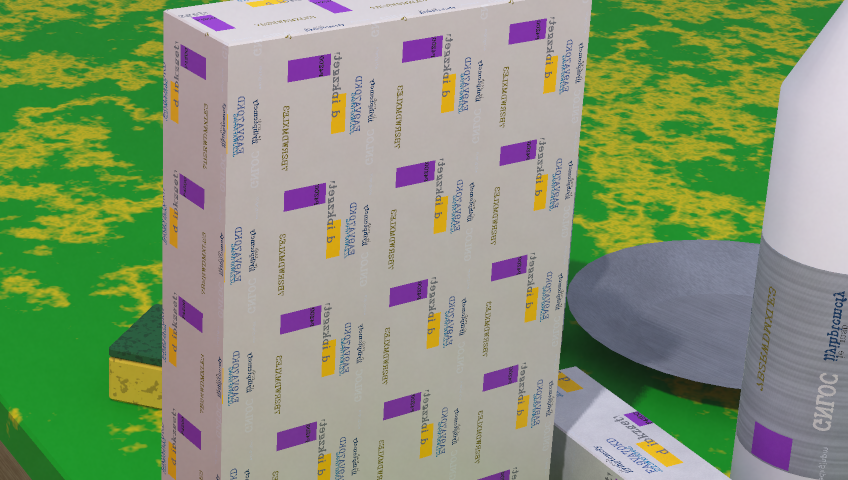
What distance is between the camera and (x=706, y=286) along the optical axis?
4.384ft

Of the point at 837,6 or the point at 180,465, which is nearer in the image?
the point at 180,465

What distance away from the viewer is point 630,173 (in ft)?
5.048

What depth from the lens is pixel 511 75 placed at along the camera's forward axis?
94.4cm

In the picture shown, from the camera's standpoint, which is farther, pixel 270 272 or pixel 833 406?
pixel 833 406

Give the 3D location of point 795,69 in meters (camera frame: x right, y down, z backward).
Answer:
(0.183, -0.084, -1.000)

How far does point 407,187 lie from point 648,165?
65.3 cm

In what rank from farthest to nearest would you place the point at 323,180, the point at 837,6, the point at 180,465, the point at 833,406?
the point at 837,6, the point at 833,406, the point at 180,465, the point at 323,180

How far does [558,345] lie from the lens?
102.7cm

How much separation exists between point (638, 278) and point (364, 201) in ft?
1.456

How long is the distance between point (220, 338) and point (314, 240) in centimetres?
6.1

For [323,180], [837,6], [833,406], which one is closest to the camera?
[323,180]

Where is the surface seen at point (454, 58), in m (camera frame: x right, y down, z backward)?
(0.014, -0.082, -0.920)

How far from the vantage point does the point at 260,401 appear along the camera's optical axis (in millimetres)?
924

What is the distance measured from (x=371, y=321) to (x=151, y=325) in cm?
26.3

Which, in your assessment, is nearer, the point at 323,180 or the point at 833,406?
the point at 323,180

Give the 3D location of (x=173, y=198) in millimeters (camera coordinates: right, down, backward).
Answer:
(-113, -19, -912)

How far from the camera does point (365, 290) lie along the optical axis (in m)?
0.937

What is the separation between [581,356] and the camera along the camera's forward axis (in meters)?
1.244

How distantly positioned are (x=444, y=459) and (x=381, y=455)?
1.61 inches

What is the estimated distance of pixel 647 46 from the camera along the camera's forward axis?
6.032 ft

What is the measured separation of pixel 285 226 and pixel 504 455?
0.206 meters

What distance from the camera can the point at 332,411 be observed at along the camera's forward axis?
95.2cm
